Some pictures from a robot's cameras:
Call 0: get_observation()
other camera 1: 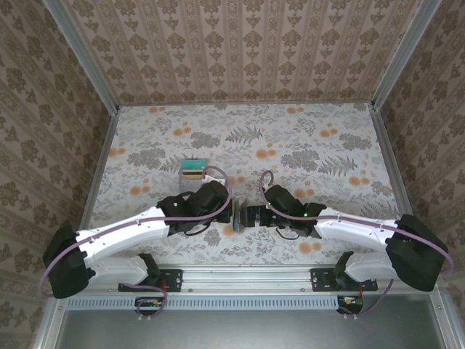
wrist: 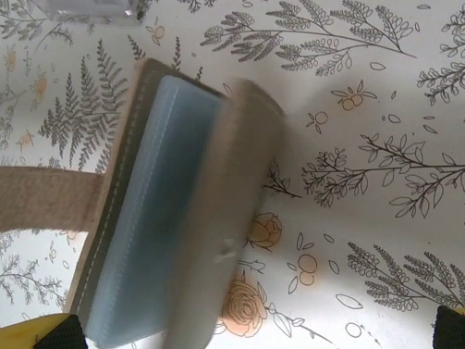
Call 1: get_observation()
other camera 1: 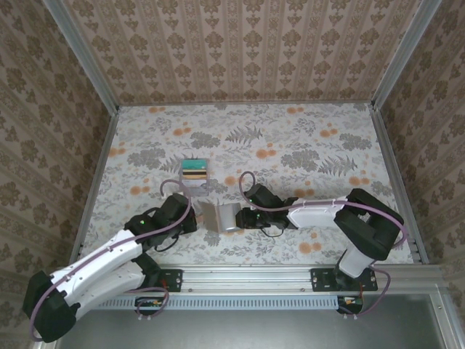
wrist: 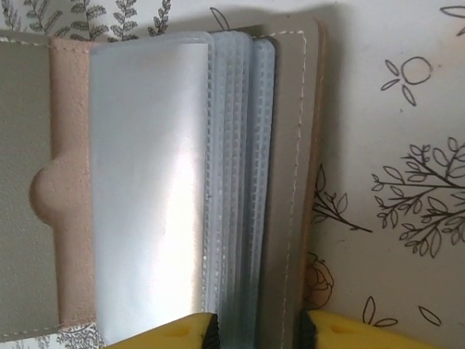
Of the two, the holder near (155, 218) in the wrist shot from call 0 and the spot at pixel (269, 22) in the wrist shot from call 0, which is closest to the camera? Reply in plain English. Going with the holder near (155, 218) in the wrist shot from call 0.
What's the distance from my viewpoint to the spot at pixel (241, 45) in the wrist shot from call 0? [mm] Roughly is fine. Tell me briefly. Somewhere near 187 mm.
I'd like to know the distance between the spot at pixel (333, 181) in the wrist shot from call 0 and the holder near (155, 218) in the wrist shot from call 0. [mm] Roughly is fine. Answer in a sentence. I get 75 mm.
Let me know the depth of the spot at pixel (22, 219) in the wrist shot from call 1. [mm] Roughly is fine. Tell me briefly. Around 123 mm.
